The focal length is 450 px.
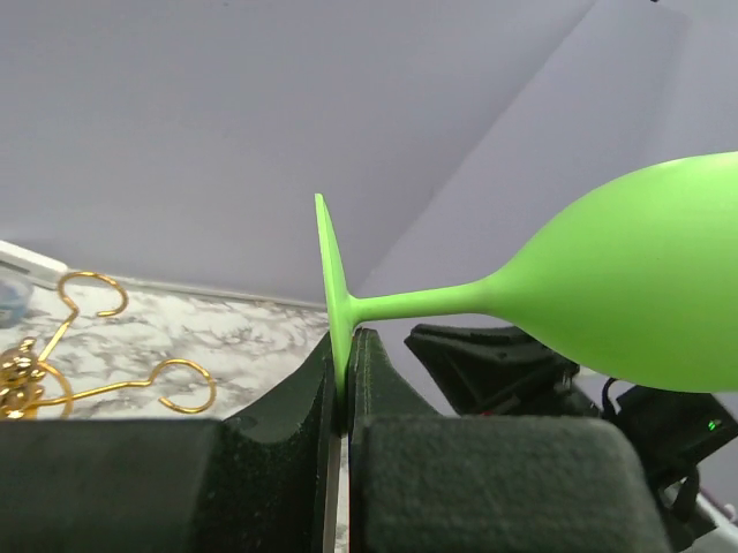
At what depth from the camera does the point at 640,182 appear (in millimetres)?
135

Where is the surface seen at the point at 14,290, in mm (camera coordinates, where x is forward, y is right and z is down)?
(603, -485, 11)

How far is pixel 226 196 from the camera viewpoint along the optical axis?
2.653 ft

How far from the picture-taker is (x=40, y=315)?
2.140 ft

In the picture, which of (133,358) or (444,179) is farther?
(444,179)

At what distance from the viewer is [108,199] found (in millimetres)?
705

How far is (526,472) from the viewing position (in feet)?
0.101

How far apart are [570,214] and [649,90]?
0.881 meters

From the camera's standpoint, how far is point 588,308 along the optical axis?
13.2cm

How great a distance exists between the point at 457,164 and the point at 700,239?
986mm

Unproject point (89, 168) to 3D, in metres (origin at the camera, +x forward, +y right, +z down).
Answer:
(0.658, -0.418, -0.168)

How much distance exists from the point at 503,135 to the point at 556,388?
805 mm

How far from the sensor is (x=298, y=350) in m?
0.970

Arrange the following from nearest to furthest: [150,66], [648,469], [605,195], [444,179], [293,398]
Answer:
[293,398] < [605,195] < [648,469] < [150,66] < [444,179]

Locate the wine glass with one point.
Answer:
[623,277]

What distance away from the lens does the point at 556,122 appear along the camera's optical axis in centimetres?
93.1

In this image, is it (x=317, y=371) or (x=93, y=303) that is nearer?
(x=317, y=371)

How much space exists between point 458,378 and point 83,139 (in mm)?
608
